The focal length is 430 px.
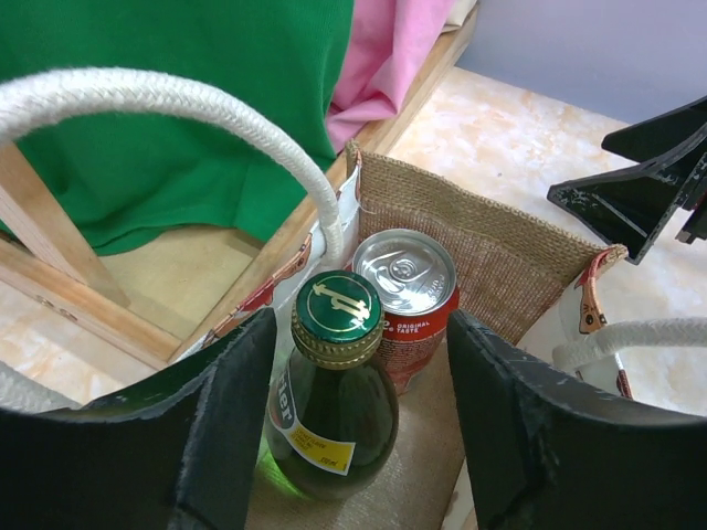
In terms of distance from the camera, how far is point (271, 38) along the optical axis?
0.25 meters

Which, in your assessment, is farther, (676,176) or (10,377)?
(676,176)

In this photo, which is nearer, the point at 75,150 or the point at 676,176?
the point at 676,176

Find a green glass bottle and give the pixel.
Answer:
(337, 381)

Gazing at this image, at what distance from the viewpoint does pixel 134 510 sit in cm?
6.5

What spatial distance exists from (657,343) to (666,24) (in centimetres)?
51.3

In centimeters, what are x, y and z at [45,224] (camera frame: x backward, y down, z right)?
(-23.5, -2.3, -17.2)

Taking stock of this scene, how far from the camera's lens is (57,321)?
1.036ft

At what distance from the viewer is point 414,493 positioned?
0.862 feet

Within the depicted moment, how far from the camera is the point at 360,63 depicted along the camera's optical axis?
380 millimetres

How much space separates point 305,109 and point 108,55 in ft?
0.40

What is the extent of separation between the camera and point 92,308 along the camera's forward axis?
26.7 centimetres

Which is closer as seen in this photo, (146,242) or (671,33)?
(146,242)

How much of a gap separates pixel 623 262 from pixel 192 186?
0.38 m

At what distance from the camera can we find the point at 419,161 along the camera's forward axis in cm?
44.3

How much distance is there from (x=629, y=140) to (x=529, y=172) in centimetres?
10.5

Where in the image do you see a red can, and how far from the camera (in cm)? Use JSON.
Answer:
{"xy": [411, 283], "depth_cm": 21.6}

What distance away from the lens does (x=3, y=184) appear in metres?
0.21

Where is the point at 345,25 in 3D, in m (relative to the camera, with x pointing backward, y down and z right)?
(-0.256, -0.144, -0.008)
